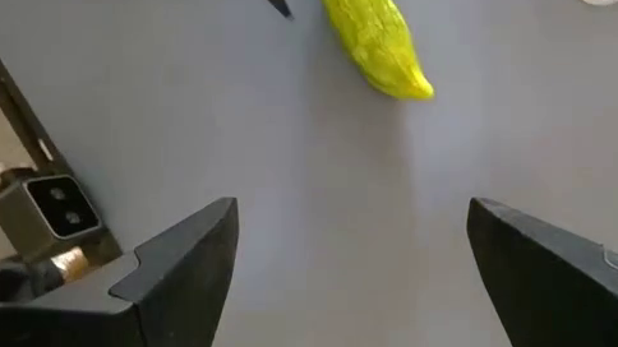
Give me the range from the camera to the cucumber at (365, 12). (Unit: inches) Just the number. 10
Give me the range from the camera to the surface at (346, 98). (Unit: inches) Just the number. 11
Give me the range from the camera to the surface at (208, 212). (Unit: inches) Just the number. 4
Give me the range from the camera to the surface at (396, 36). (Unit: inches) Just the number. 10
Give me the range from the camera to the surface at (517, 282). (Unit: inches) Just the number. 3
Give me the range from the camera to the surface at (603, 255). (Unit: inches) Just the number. 3
